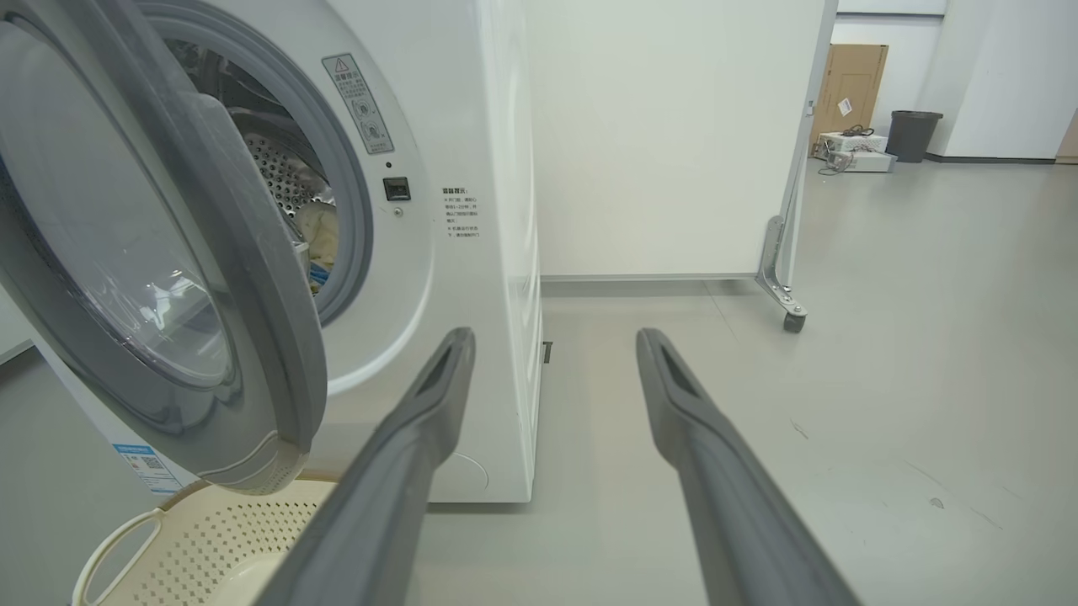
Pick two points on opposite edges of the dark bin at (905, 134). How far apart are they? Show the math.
Real size ≈ 24.5 cm
Edges: (889, 132), (930, 139)
Size in the image = √((930 - 889)² + (139 - 132)²) = 42 px
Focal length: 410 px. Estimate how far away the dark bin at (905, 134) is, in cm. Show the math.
Distance = focal length × real size / size in the image = 410 × 24.5 / 42 = 239.2 cm
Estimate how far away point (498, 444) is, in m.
0.508
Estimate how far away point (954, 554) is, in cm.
47.6
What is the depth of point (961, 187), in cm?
188.3
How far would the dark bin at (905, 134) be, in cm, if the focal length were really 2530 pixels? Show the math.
Distance = focal length × real size / size in the image = 2530 × 24.5 / 42 = 1475.8 cm
